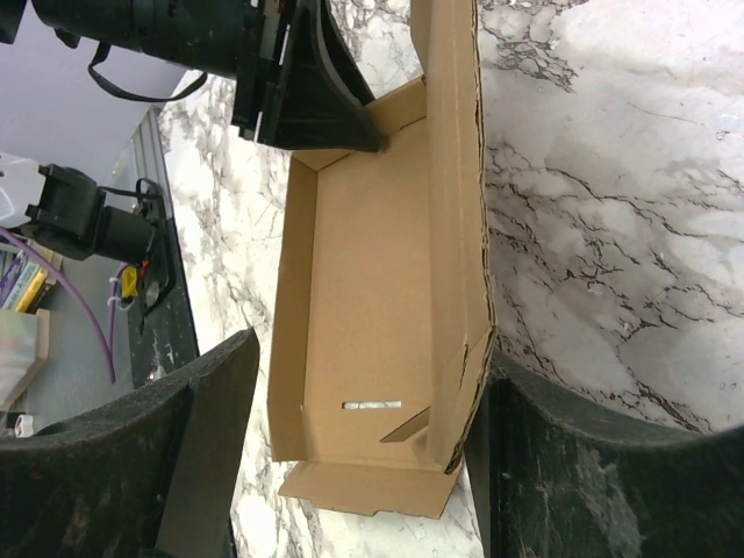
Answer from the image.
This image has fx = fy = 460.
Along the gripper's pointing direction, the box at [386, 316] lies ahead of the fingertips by 0.087m.
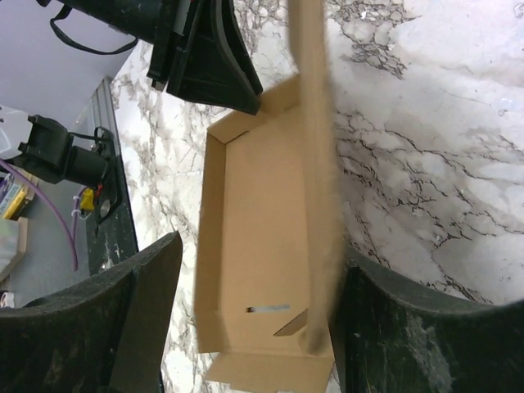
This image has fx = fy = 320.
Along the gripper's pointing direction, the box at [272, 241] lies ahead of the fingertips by 0.079m.
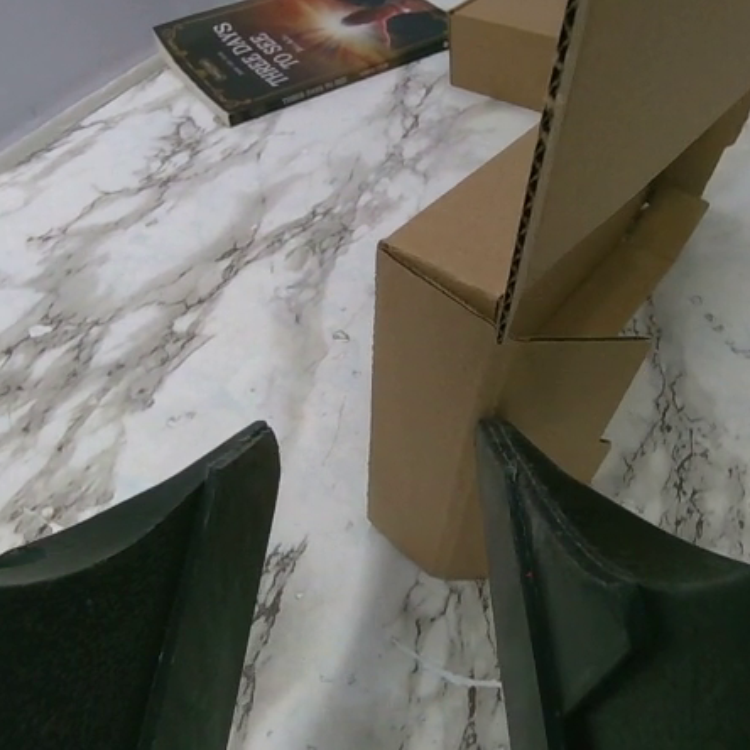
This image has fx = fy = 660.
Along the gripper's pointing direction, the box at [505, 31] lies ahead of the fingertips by 0.338m.
